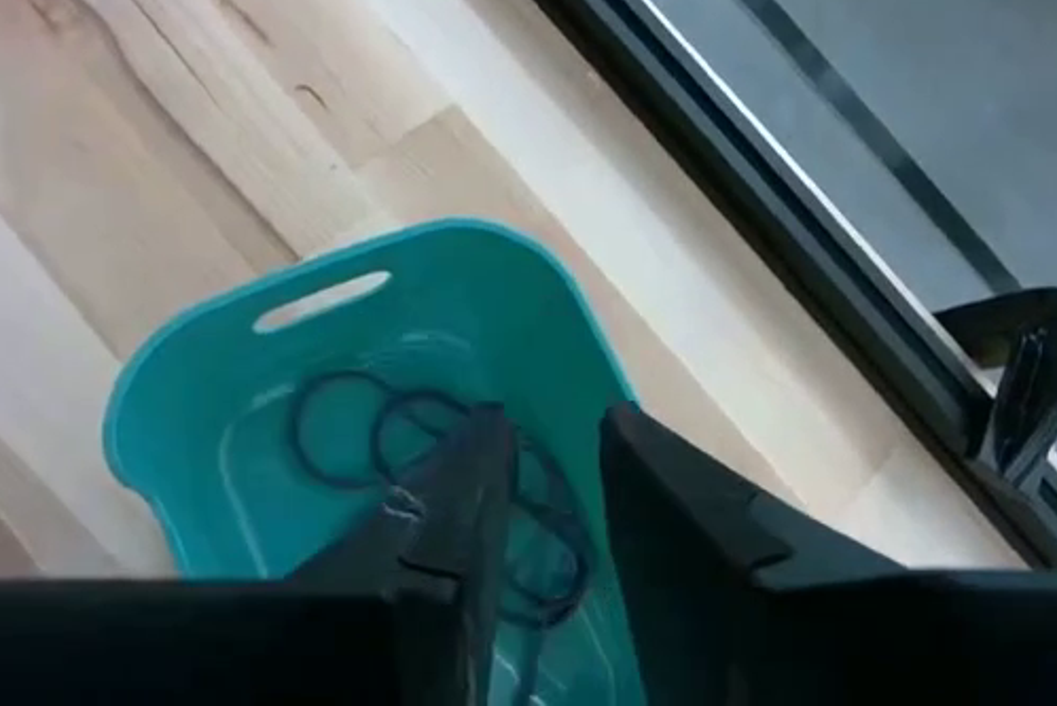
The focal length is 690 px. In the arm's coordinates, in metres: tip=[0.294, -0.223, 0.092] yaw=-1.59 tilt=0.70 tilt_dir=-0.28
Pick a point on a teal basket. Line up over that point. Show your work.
Teal basket: at (473, 327)
Spot straight below the gripper: (464, 483)
Offset right in the picture ≈ -0.001 m
Offset up in the picture ≈ 0.043 m
Picture right, in the arm's axes = (cos(yaw), sin(yaw)) = (cos(-1.59), sin(-1.59)) = (-0.019, -1.000)
Picture up, in the arm's axes = (-sin(yaw), cos(yaw)) = (1.000, -0.019)
Move = offset right × picture right + offset up × picture up = -0.001 × (-0.019, -1.000) + 0.043 × (1.000, -0.019) = (0.043, 0.000) m
New position = tip + move = (0.294, -0.223) + (0.043, 0.000) = (0.337, -0.223) m
Length of the move = √(0.043² + 0.000²) = 0.043 m
Lined up before the move (within 0.02 m)? 0.043 ≥ 0.02, so no
